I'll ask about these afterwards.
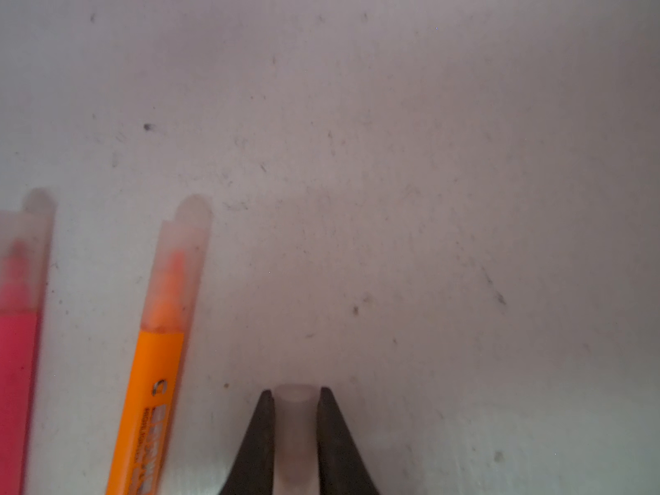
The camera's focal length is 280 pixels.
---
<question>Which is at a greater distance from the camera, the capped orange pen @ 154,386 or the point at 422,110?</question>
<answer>point at 422,110</answer>
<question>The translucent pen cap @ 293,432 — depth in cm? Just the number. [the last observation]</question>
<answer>9.8</answer>
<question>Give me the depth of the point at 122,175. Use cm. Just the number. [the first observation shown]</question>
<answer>10.0</answer>
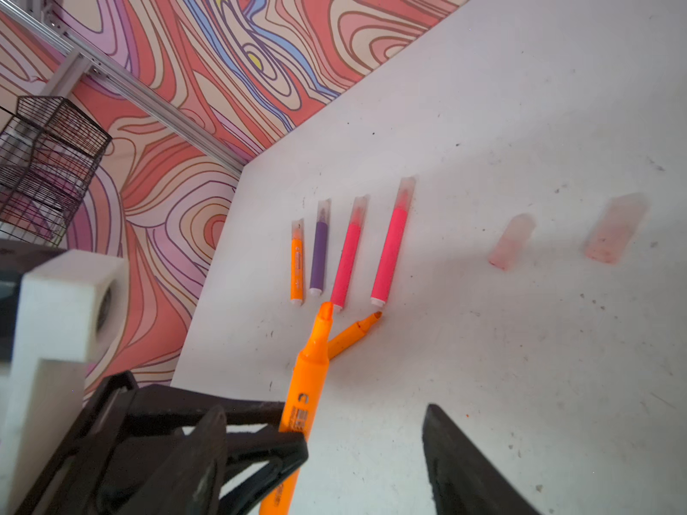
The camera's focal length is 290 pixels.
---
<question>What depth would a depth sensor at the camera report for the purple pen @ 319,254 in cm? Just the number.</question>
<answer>37.2</answer>
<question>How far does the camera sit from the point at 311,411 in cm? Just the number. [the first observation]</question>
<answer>9.8</answer>
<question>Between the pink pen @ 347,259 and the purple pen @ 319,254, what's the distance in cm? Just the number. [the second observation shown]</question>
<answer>5.3</answer>
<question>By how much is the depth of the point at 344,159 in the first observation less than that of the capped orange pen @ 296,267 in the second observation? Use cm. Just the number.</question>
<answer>28.5</answer>
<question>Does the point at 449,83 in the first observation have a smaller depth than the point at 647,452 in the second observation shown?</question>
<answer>Yes</answer>
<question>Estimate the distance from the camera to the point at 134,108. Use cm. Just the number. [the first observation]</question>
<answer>10.3</answer>
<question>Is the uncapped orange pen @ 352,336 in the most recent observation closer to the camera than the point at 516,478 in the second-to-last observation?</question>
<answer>No</answer>
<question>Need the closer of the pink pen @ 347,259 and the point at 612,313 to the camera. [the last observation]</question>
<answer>point at 612,313</answer>
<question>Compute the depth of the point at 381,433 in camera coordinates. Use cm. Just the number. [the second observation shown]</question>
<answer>24.1</answer>
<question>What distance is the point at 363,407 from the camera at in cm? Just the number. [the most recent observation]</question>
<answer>26.0</answer>
